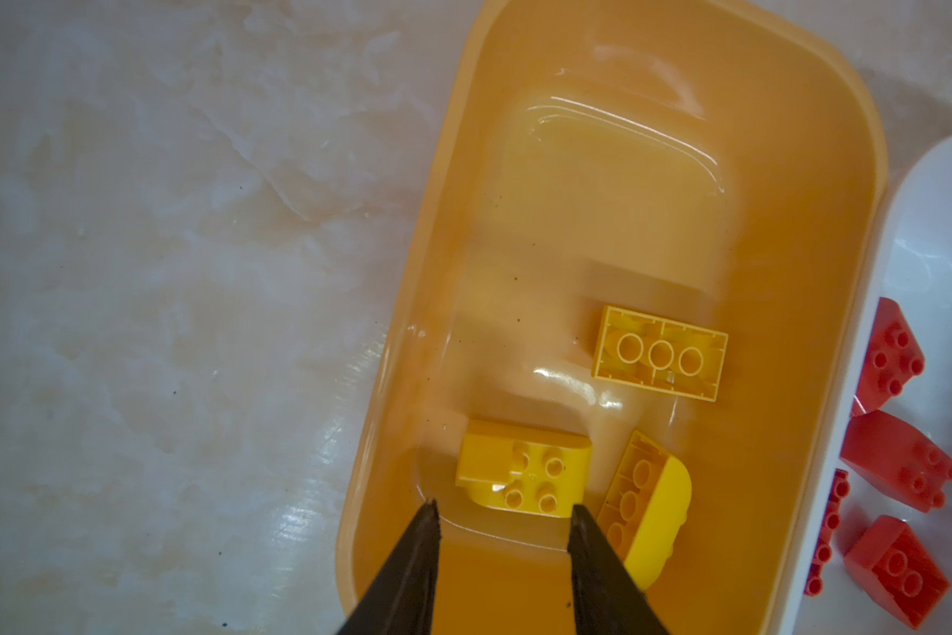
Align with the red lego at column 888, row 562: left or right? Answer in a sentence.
In this image, the red lego at column 888, row 562 sits on the gripper's right.
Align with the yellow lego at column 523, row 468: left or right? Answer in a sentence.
In this image, the yellow lego at column 523, row 468 sits on the gripper's right.
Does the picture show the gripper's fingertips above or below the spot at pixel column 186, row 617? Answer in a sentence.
In the picture, the gripper's fingertips are above the spot at pixel column 186, row 617.
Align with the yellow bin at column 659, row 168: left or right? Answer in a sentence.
In this image, the yellow bin at column 659, row 168 sits on the gripper's right.
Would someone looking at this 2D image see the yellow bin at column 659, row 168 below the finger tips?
No.
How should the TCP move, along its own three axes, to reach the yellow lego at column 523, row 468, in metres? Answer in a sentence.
In the end effector's own frame, reaching the yellow lego at column 523, row 468 takes a move of 0.011 metres right, 0.046 metres down and 0.058 metres forward.
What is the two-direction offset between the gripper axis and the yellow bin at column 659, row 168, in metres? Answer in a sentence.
The alignment correction needed for the yellow bin at column 659, row 168 in the gripper frame is 0.084 metres right and 0.067 metres up.
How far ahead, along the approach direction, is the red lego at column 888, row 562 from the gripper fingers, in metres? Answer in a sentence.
Along the tool axis, the red lego at column 888, row 562 sits beyond the tool tip by 0.050 metres.
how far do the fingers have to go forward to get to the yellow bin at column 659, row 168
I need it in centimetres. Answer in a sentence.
The axial distance from the jaws to the yellow bin at column 659, row 168 is 13.8 centimetres.
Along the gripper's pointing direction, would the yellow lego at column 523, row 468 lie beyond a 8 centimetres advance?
no
